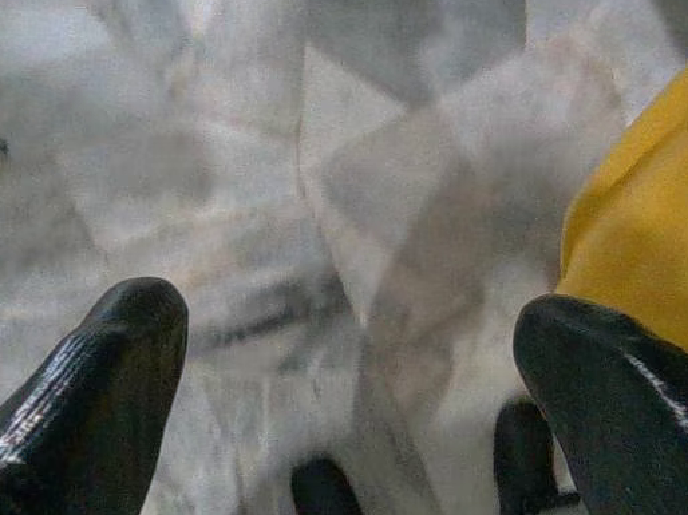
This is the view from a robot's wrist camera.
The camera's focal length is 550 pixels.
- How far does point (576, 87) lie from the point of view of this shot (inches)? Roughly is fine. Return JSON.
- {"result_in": 31}
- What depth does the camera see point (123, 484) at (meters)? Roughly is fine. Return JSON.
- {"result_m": 0.07}
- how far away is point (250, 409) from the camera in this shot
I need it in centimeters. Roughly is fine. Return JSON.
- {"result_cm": 65}
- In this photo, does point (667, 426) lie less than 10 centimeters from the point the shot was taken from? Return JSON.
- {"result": true}
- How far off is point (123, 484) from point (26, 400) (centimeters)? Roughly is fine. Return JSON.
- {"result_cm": 2}
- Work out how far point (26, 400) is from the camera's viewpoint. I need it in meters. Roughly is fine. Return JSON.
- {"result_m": 0.06}
